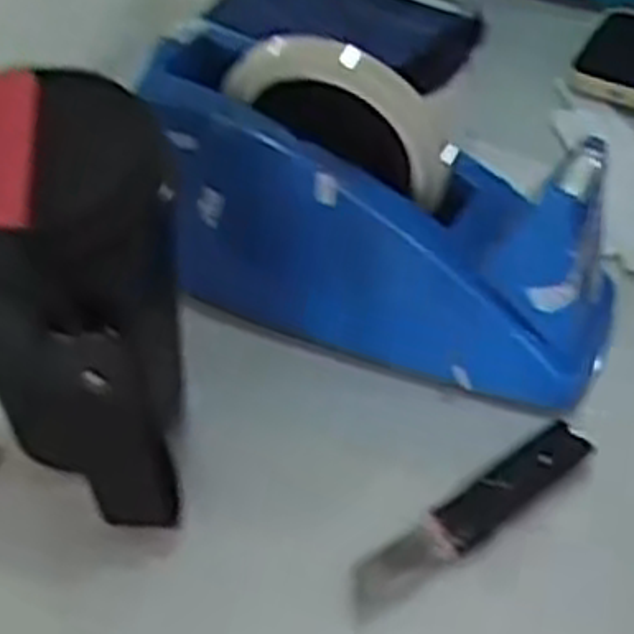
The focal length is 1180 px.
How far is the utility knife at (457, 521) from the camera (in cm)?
44.0
